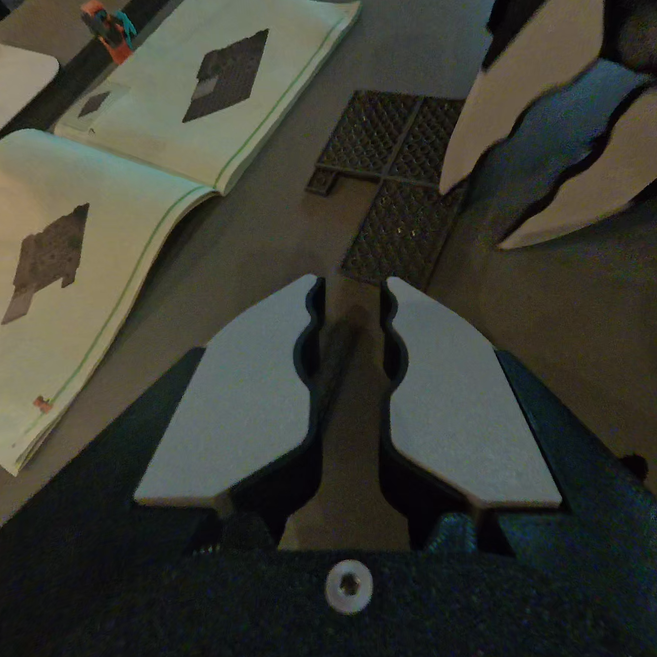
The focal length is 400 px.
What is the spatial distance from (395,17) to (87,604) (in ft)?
1.231

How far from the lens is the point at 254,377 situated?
87 millimetres

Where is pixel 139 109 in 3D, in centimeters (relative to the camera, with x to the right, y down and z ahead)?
(-14.5, -17.1, 31.6)

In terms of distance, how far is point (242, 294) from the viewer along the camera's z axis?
23.4 centimetres

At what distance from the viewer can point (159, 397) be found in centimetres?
8.4

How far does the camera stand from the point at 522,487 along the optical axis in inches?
2.53

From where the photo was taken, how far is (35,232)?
10.78 inches

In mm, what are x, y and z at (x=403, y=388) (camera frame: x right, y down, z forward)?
(16, 12, 83)

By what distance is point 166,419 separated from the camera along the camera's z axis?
79mm

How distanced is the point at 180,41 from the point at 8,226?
20.7 centimetres

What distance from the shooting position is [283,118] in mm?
282

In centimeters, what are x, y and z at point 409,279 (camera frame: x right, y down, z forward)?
(4.2, -2.5, 20.1)

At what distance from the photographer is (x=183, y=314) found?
23.9cm

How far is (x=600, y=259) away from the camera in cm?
19.1
